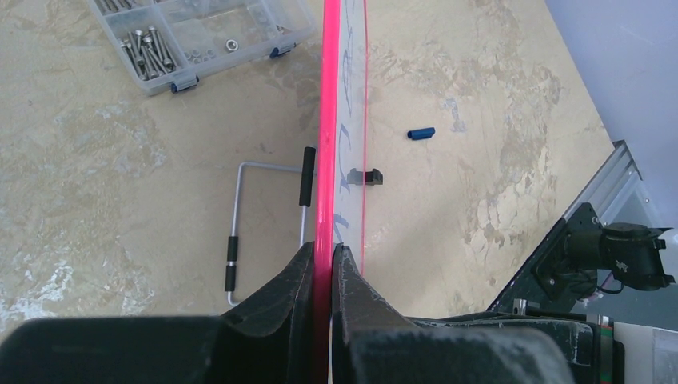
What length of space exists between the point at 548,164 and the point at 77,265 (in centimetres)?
68.2

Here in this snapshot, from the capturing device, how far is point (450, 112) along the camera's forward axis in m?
0.516

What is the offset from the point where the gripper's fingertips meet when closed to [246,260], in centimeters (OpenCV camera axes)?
(-9.7, 4.6, 22.1)

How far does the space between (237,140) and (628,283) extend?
0.567 meters

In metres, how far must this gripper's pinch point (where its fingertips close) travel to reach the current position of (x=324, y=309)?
0.040

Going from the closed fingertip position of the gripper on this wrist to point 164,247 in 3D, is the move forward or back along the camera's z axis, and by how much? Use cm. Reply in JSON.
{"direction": "forward", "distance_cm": 18.9}

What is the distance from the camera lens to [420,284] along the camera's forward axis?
0.463 meters

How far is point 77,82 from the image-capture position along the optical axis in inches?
12.59

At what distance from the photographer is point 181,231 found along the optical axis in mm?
345

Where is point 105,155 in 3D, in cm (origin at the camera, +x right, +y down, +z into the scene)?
(-22.8, -3.8, 32.4)

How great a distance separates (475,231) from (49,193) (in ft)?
1.672

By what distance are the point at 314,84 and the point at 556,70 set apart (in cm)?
49.9

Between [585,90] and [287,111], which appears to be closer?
[287,111]

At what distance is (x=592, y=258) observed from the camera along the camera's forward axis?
53.7cm

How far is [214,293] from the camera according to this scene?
35.2 centimetres

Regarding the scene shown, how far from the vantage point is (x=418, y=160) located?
48.1 cm

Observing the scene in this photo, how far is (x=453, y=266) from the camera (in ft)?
1.611

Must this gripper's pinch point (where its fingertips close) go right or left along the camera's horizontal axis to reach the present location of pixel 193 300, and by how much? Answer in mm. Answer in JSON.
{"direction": "left", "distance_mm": 144}

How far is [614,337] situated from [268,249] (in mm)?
304

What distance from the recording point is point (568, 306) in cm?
58.1

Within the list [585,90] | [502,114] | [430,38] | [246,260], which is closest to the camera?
[246,260]

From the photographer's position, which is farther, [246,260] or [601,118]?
[601,118]

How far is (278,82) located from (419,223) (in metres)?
0.258

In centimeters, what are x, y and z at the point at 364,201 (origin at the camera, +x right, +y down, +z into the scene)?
(2.6, 0.8, 43.8)

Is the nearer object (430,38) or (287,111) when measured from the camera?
(287,111)

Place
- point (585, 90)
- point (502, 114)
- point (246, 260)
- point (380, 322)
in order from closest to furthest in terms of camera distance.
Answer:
point (380, 322), point (246, 260), point (502, 114), point (585, 90)

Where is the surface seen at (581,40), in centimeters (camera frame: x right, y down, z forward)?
(45.8, -29.9, 65.6)
